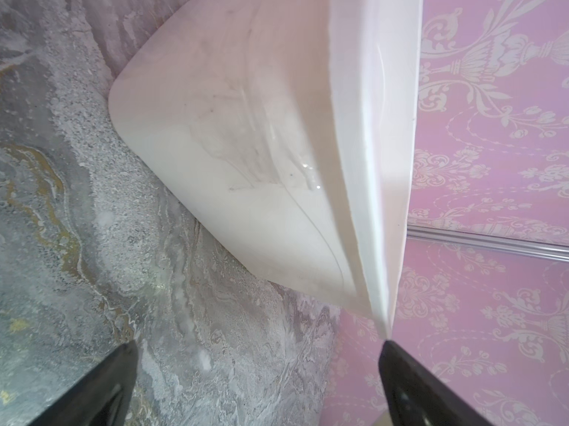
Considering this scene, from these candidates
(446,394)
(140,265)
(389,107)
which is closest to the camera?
(446,394)

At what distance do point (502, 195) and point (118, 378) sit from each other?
2.817ft

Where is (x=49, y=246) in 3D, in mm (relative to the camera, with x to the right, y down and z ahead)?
(-148, 20, 143)

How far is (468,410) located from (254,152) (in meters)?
0.109

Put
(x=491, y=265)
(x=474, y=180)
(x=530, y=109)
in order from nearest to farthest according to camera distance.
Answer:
(x=530, y=109) < (x=474, y=180) < (x=491, y=265)

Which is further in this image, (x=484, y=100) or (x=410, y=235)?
(x=410, y=235)

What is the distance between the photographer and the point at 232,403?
0.344 meters

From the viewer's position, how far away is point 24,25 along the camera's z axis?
0.124 meters

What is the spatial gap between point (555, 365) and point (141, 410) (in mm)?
973

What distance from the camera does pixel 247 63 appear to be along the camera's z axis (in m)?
0.096

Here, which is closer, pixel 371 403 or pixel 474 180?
pixel 474 180

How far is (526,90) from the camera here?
46.1cm

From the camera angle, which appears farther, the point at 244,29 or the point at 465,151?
the point at 465,151

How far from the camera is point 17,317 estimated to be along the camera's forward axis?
132 mm

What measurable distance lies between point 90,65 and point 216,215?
0.425 ft

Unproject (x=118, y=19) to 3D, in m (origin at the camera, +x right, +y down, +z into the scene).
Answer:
(-0.120, -0.131, 0.168)

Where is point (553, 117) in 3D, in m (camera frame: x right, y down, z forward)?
(0.463, -0.156, 0.490)

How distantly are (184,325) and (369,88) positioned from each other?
10.29 inches

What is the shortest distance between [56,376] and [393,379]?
0.206 m

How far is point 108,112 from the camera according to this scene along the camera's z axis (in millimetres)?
167

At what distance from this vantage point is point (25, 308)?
135mm

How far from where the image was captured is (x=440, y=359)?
79.1 cm

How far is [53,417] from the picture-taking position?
5.6 centimetres
